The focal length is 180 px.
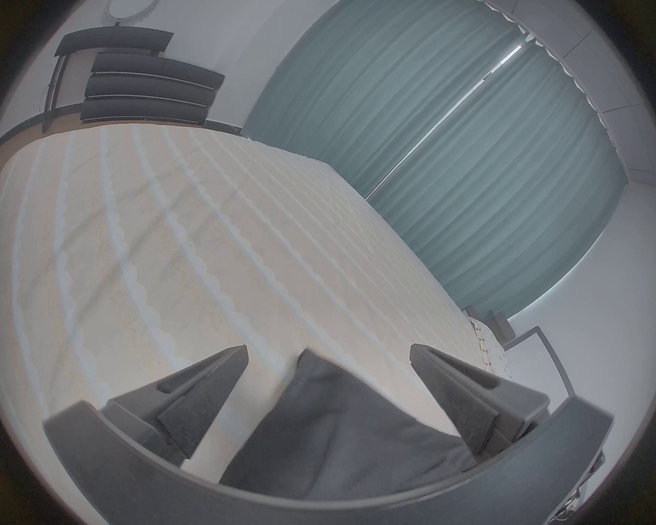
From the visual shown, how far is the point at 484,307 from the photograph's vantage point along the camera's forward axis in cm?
123.0

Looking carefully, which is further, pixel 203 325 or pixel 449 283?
pixel 449 283

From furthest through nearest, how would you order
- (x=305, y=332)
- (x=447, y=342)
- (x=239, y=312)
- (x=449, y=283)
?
(x=449, y=283) > (x=447, y=342) > (x=305, y=332) > (x=239, y=312)

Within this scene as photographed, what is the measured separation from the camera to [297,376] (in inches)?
6.87

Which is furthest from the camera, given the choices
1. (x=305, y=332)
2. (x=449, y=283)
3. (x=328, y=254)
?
(x=449, y=283)

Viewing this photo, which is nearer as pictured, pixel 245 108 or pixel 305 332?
pixel 305 332

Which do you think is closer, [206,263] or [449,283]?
[206,263]

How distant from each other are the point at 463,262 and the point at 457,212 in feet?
1.336

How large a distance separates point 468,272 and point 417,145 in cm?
108.0

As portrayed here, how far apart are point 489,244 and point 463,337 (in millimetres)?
861

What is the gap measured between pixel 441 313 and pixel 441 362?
788mm

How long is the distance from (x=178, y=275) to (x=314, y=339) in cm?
18.4

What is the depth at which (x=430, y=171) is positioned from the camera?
3.632ft

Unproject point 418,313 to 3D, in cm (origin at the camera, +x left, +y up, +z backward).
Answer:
(-28.2, -15.8, -49.9)

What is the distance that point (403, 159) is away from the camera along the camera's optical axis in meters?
1.160

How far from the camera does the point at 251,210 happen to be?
310 millimetres

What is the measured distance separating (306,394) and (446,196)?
4.804 ft

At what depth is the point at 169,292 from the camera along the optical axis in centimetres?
14.3

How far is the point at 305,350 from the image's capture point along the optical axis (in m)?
0.206

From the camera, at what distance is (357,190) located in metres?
1.393

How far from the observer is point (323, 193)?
2.060ft

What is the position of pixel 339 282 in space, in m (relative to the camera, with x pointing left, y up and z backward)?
(-0.024, -0.039, -0.342)

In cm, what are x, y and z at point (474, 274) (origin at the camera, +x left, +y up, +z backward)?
(-121.4, -10.3, -119.9)
